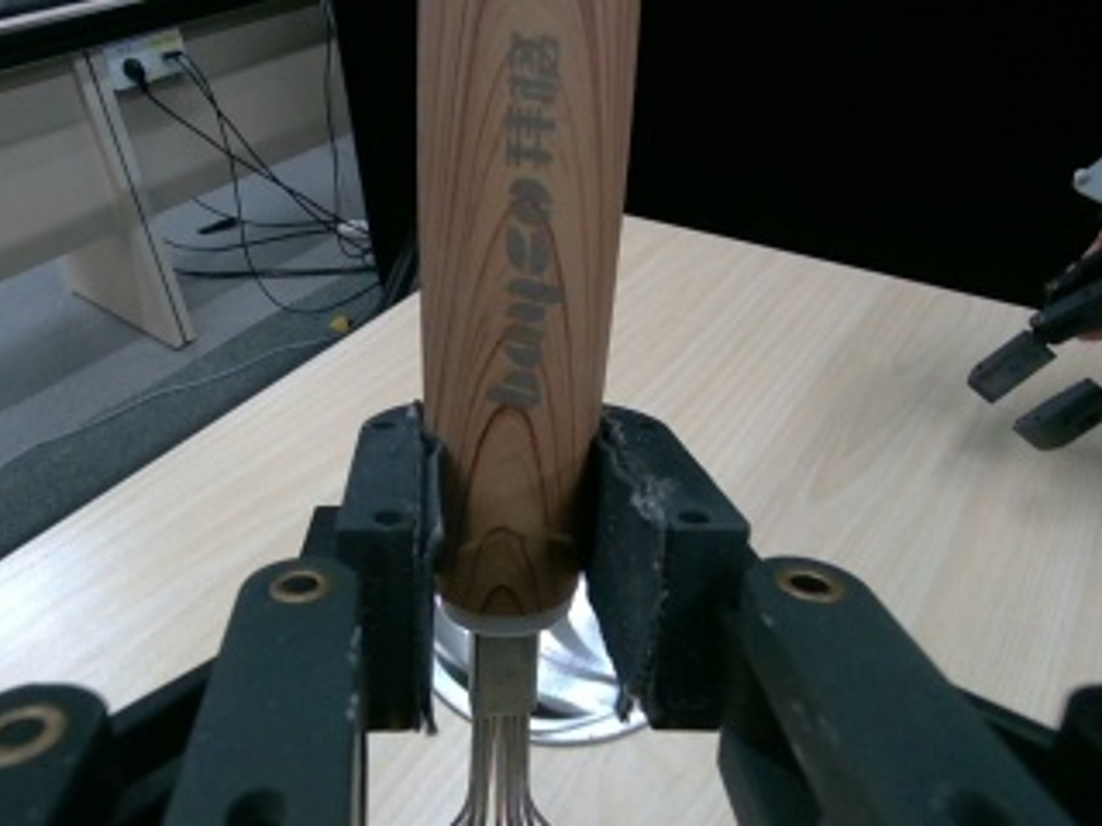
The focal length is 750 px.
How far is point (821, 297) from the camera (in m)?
0.564
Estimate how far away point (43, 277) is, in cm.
183.7
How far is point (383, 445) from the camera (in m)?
0.096
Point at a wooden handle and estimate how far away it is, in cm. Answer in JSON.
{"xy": [525, 60], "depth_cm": 8.0}
